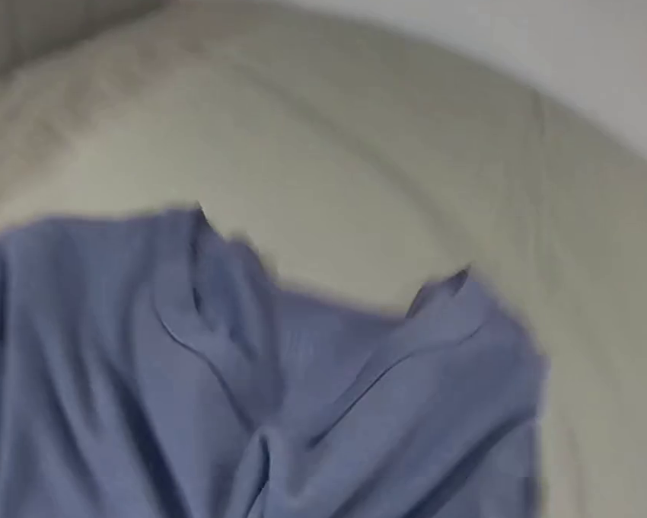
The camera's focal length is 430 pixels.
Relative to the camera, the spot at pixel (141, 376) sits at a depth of 148 mm.
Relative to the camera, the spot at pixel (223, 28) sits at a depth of 556 mm.
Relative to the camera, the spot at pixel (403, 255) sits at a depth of 260 mm.
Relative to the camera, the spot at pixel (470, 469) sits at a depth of 159 mm.
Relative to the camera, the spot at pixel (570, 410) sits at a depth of 213 mm.
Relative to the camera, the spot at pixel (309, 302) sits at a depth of 208 mm.
